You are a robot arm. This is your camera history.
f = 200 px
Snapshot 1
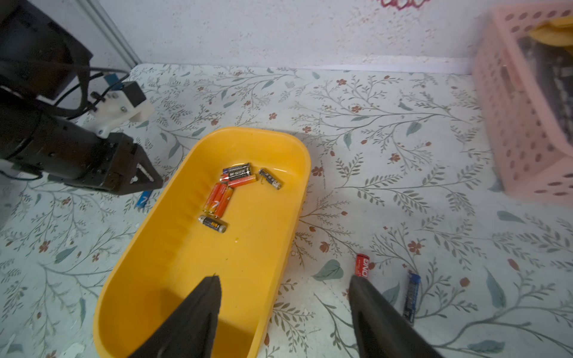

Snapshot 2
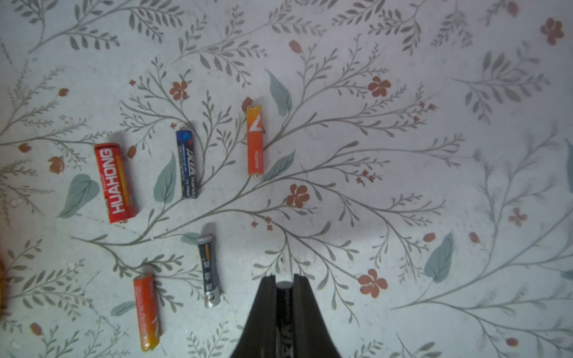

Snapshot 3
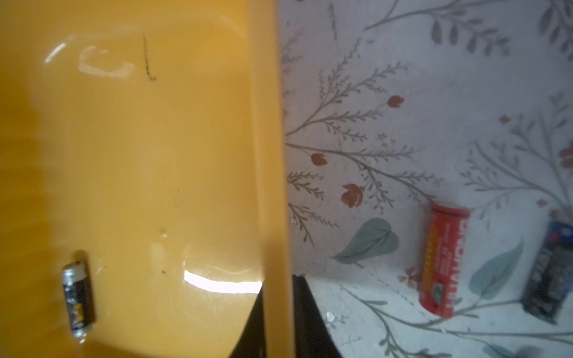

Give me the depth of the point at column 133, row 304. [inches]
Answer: 5 inches.
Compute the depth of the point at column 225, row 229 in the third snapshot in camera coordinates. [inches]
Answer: 5 inches.
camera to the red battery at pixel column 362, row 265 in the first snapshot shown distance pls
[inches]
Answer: 8 inches.
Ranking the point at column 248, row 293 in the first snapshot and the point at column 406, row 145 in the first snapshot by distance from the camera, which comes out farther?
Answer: The point at column 406, row 145 in the first snapshot.
